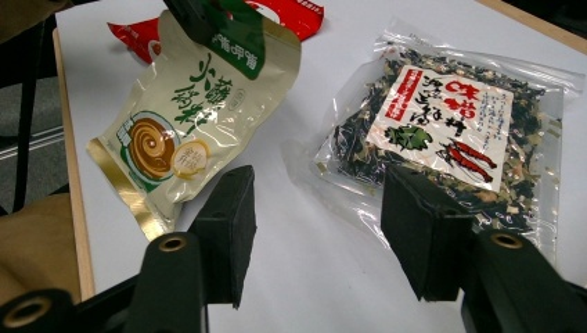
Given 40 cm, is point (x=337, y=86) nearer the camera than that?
Yes.

